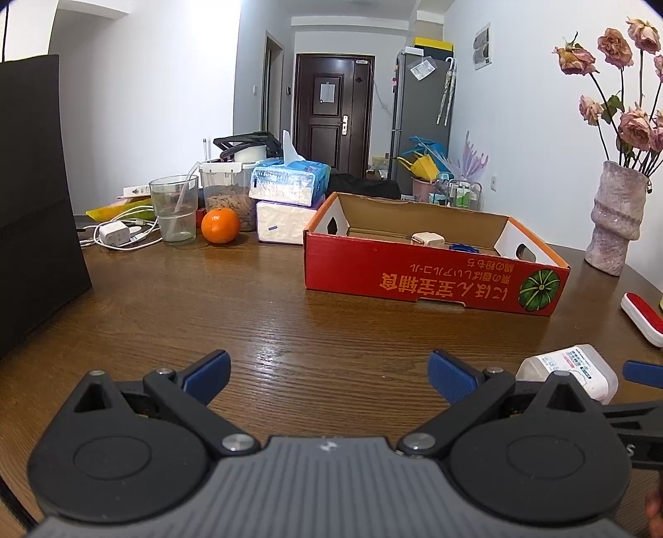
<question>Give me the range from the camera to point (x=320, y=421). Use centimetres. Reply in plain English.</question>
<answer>Measured from the camera, point (x=320, y=421) is 20.2 centimetres away.</answer>
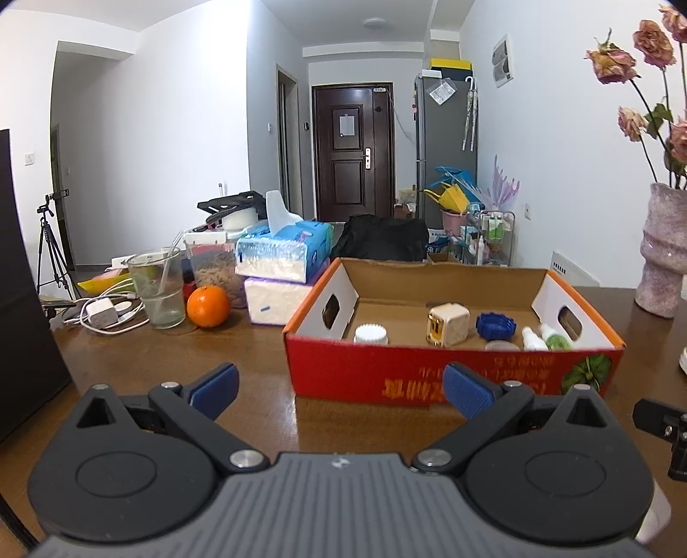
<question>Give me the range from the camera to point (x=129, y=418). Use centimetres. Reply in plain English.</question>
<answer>Measured from the camera, point (x=129, y=418) is 6.6 centimetres away.</answer>
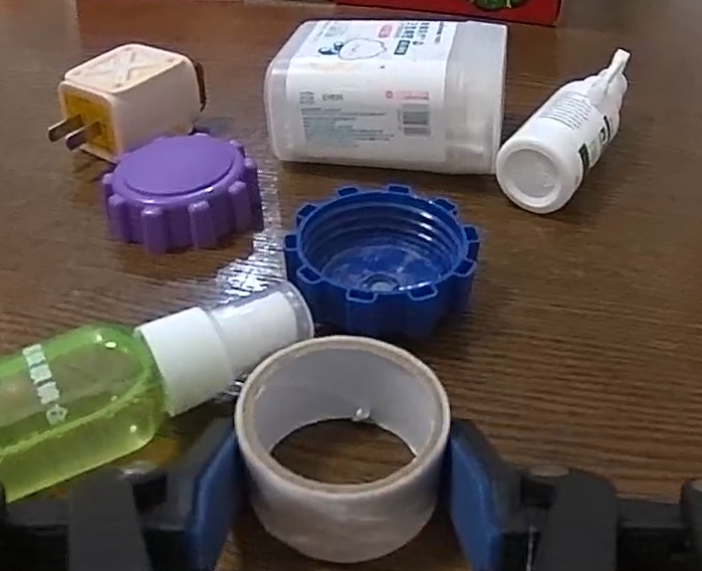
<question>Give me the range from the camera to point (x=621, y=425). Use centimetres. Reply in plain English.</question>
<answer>Measured from the camera, point (x=621, y=425) is 18.0 centimetres away.</answer>
